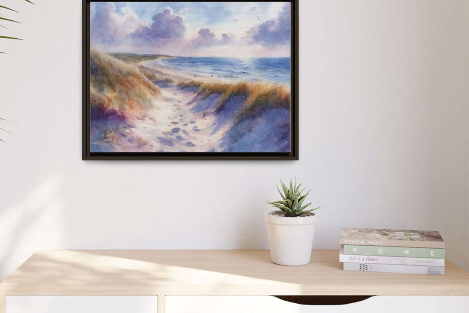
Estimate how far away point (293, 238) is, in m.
1.555
